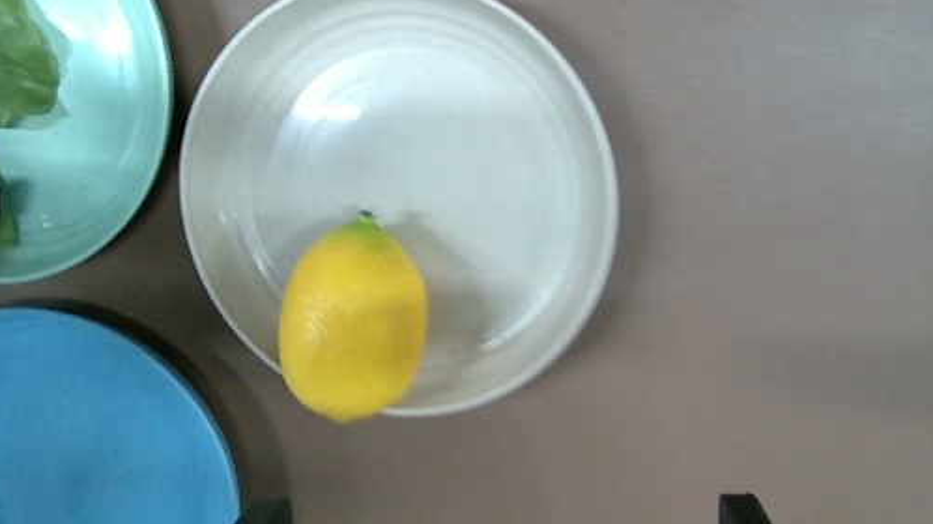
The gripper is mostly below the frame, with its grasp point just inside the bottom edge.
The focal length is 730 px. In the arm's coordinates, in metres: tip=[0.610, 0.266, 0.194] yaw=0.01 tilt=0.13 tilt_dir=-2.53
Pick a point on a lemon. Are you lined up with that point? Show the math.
Lemon: at (354, 305)
Spot straight below the gripper: (567, 304)
Error right in the image ≈ -0.084 m
Error up in the image ≈ 0.010 m
Image right, in the arm's axes = (cos(yaw), sin(yaw)) = (cos(0.01), sin(0.01)) = (1.000, 0.010)
Image up, in the arm's axes = (-sin(yaw), cos(yaw)) = (-0.010, 1.000)
Move = error right * image right + error up * image up = -0.084 * (1.000, 0.010) + 0.010 * (-0.010, 1.000) = (-0.084, 0.009) m
Goal = tip + move = (0.610, 0.266) + (-0.084, 0.009) = (0.526, 0.275) m
Distance to move = sqrt((-0.084)^2 + 0.009^2) = 0.084 m
Lined up (within 0.02 m)? 0.084 >= 0.02, so no
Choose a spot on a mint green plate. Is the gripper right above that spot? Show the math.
Mint green plate: at (79, 165)
Spot straight below the gripper: (567, 304)
Error right in the image ≈ -0.239 m
Error up in the image ≈ 0.064 m
Image right, in the arm's axes = (cos(yaw), sin(yaw)) = (cos(0.01), sin(0.01)) = (1.000, 0.010)
Image up, in the arm's axes = (-sin(yaw), cos(yaw)) = (-0.010, 1.000)
Move = error right * image right + error up * image up = -0.239 * (1.000, 0.010) + 0.064 * (-0.010, 1.000) = (-0.240, 0.062) m
Goal = tip + move = (0.610, 0.266) + (-0.240, 0.062) = (0.370, 0.328) m
Distance to move = sqrt((-0.240)^2 + 0.062^2) = 0.248 m
Lined up (within 0.02 m)? 0.248 >= 0.02, so no
